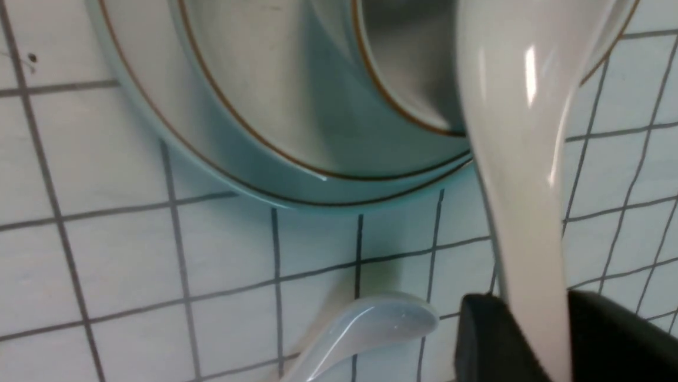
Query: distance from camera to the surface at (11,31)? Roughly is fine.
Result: roughly 6 inches
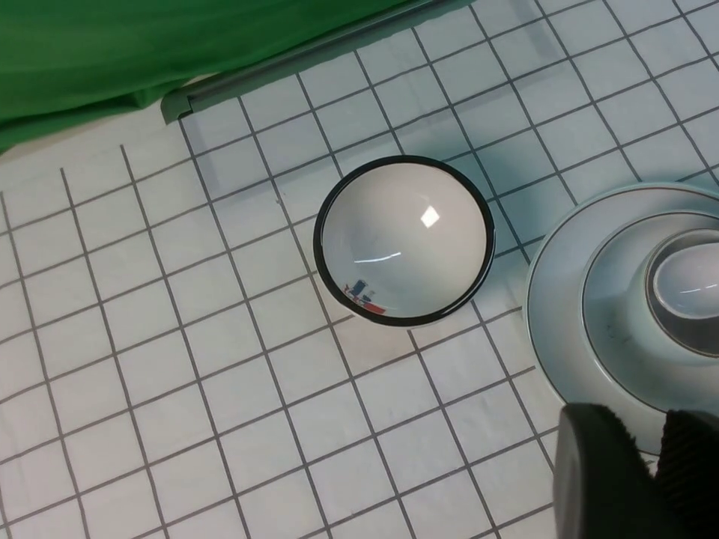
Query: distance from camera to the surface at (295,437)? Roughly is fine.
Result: roughly 17 inches
